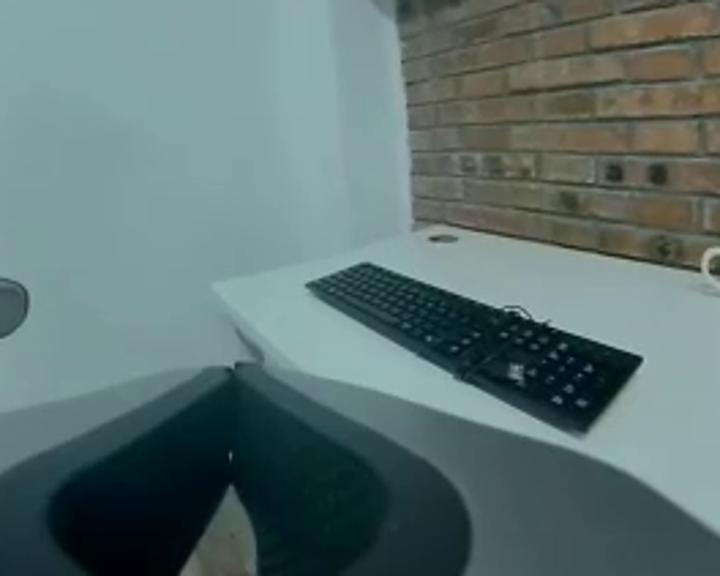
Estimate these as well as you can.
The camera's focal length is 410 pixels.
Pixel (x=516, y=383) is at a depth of 15.9 in.
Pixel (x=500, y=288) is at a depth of 26.4 in.
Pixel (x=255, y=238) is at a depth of 39.3 in.
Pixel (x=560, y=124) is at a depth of 29.1 in.
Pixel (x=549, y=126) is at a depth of 29.8 in.
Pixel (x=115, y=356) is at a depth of 34.1 in.
